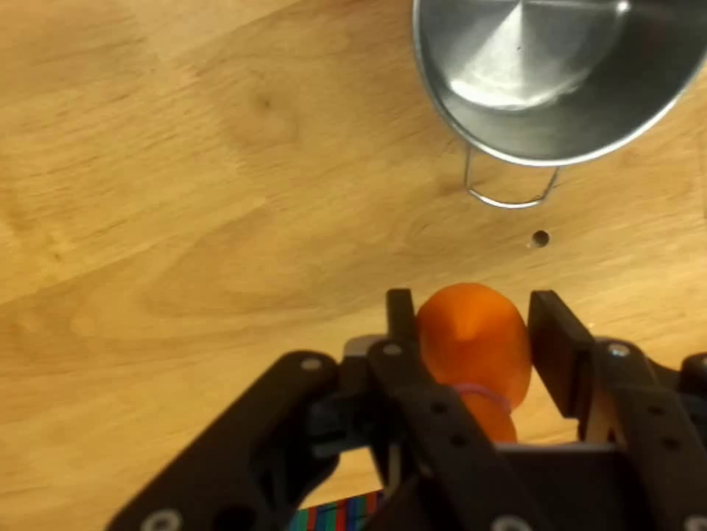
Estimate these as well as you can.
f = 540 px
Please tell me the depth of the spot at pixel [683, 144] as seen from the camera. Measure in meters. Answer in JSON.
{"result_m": 0.246}
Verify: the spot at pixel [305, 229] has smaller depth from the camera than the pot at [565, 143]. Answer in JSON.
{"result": false}
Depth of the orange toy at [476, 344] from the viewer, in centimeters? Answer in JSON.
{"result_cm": 14.3}
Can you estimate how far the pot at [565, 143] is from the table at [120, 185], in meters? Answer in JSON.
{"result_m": 0.206}
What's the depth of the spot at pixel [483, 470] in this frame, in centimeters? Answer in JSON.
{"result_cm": 7.9}
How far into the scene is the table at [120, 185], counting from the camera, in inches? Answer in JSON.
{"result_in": 10.6}
